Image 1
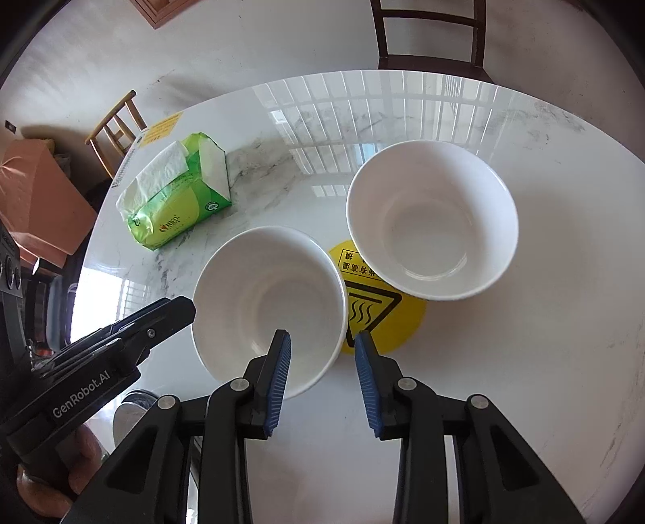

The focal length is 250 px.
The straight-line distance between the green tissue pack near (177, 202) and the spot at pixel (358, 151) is 19.5 cm.
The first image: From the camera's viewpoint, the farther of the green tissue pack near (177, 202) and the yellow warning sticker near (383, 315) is the green tissue pack.
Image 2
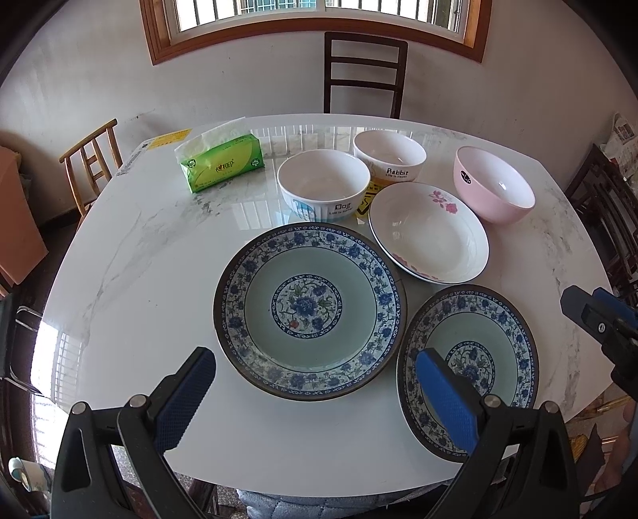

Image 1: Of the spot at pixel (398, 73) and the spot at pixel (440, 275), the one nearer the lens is the spot at pixel (440, 275).
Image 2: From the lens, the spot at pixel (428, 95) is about 85.1 cm away.
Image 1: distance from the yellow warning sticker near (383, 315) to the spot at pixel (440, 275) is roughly 5.6 cm
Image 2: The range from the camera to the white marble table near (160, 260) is 29.7 cm.
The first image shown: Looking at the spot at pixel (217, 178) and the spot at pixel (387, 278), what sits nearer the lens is the spot at pixel (387, 278).
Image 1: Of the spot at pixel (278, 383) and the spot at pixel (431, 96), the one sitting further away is the spot at pixel (431, 96).
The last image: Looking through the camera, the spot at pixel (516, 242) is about 30.9 cm away.
